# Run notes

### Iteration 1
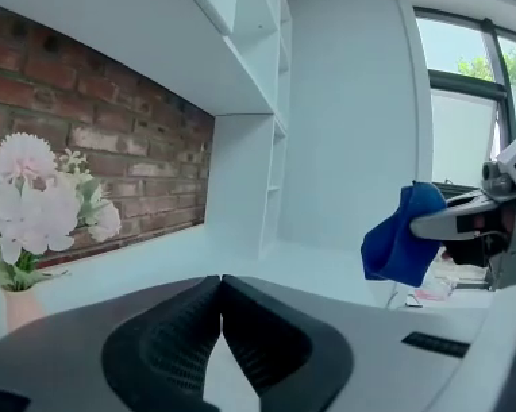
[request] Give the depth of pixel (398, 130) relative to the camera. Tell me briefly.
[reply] Depth: 86.6 cm.
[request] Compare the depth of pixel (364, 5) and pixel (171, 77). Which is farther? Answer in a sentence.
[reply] Pixel (364, 5) is further away.
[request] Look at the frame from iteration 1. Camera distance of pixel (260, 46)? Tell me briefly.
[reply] About 60.8 cm from the camera.

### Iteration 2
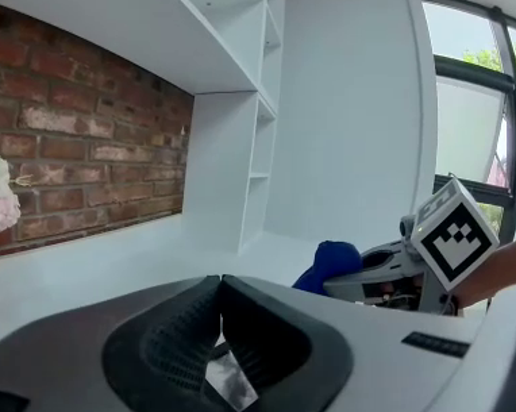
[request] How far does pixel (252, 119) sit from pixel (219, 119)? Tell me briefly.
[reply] Roughly 11.1 cm in a straight line.
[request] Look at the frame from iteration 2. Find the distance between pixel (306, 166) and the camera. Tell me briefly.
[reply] Close to 87.7 cm.
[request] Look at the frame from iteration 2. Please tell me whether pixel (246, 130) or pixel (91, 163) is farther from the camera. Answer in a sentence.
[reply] Pixel (246, 130) is farther.
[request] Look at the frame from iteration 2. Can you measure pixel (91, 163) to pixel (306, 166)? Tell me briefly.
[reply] Around 78.9 cm.
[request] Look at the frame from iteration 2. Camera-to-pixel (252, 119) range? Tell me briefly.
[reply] About 56.7 cm from the camera.
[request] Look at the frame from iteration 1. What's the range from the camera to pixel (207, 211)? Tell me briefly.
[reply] Approximately 75.6 cm.
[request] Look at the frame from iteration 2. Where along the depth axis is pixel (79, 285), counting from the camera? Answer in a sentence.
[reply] Pixel (79, 285) sits about 31.3 cm away.
